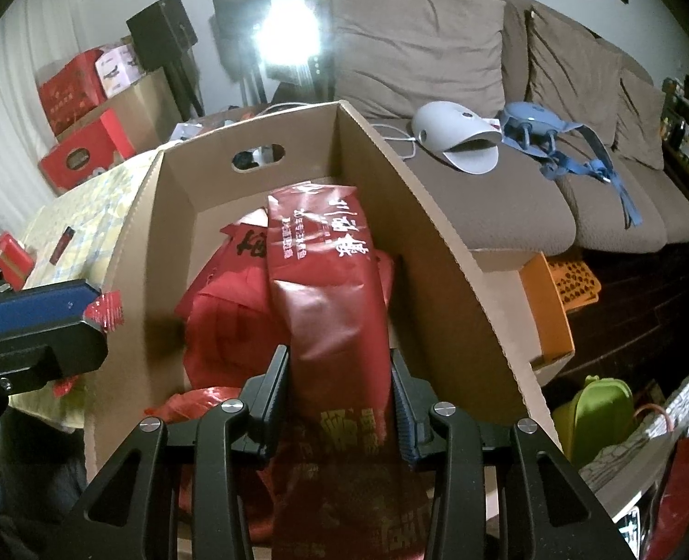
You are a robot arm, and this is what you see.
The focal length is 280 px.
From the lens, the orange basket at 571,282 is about 687mm away.
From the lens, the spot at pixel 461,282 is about 146mm away.
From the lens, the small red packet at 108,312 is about 66mm away.
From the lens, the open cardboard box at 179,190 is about 306mm away.
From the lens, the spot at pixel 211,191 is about 340mm away.
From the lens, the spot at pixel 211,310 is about 197mm away.
